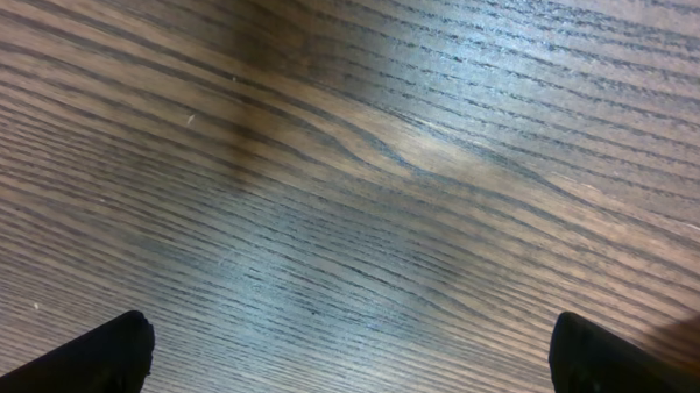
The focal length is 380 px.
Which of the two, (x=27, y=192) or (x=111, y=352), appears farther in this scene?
(x=27, y=192)

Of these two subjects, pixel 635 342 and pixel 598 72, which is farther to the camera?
pixel 635 342

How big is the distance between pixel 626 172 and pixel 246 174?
0.415 ft

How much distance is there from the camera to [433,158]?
0.409 feet

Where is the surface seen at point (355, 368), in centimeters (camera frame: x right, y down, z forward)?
(0.2, 7.1, 15.5)

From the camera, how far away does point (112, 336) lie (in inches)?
3.15

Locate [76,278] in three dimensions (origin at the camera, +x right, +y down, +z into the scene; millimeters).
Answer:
(-106, 32, 144)

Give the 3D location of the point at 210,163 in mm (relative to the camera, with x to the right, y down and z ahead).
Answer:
(-47, -11, 127)

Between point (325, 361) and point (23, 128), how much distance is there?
0.450 ft

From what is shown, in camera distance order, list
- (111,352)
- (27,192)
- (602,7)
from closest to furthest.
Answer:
(111,352) < (602,7) < (27,192)

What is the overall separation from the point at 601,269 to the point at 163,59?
16.6 centimetres

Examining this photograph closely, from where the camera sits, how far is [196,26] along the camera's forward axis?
0.11m

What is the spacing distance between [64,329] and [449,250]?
157 millimetres

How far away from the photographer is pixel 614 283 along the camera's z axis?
139 mm

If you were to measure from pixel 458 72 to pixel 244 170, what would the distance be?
7.6 centimetres

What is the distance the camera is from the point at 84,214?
13.4cm

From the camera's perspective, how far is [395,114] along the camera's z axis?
0.394 feet

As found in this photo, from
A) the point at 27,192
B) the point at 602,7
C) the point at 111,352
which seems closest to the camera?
the point at 111,352

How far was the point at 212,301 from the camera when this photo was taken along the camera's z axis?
146mm

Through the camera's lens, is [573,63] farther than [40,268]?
No

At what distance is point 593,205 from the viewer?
129 millimetres

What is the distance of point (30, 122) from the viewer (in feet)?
0.41

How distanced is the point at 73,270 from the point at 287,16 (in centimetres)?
12.3
